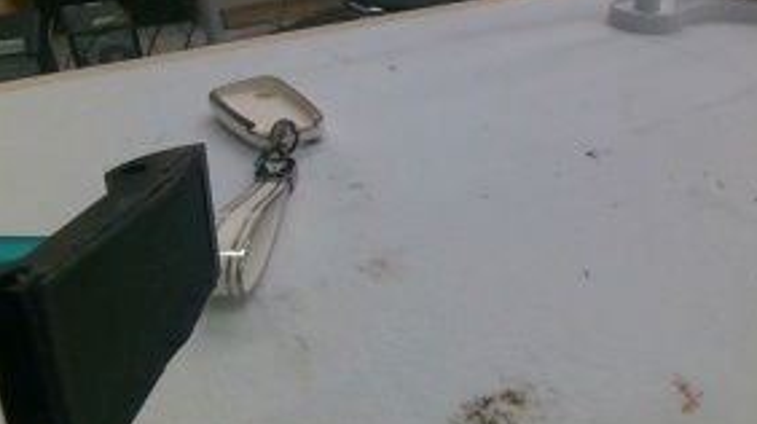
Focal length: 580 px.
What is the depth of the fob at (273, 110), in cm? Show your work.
Real size ≈ 5.4 cm
Endpoints: (213, 114), (315, 108)
Size in pixels = √((315 − 213)² + (114 − 108)²) = 102 px
Depth = focal length × real size ÷ size in pixels = 580 × 5.4 ÷ 102 = 30.7 cm
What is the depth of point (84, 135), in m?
0.303
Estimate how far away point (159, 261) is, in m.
0.073
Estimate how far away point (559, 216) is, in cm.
24.2
